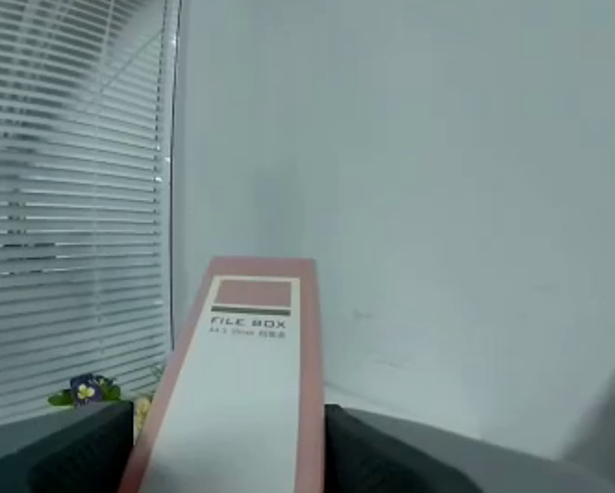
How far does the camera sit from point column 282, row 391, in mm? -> 83 mm, roughly.
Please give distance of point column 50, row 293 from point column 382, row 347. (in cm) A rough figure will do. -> Just about 69 cm.
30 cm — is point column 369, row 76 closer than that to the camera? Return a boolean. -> False
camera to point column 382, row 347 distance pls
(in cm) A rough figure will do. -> It's 63 cm away.
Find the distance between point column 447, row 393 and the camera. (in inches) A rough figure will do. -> That's 22 in.
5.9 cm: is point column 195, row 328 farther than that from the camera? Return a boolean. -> True
